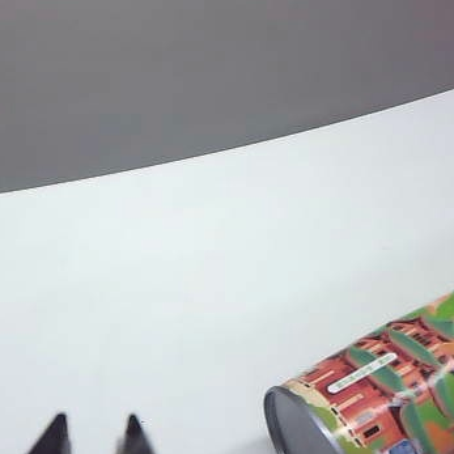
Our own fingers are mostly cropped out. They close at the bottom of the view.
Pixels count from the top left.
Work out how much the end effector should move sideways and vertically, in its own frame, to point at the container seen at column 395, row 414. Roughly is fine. 10 cm right / 10 cm down
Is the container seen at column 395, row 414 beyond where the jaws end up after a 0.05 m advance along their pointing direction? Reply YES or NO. YES
